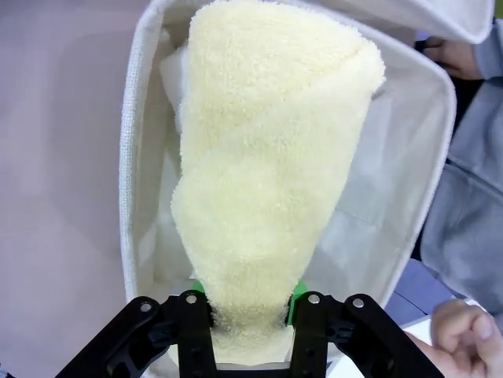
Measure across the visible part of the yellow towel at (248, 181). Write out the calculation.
Physical span ≈ 5.8 cm
Edges: (183, 174), (340, 193)
Span in pixels = √((340 − 183)² + (193 − 174)²) = 158 px
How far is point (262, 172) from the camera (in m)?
0.094
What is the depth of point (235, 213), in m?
0.099
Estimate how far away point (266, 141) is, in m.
0.090
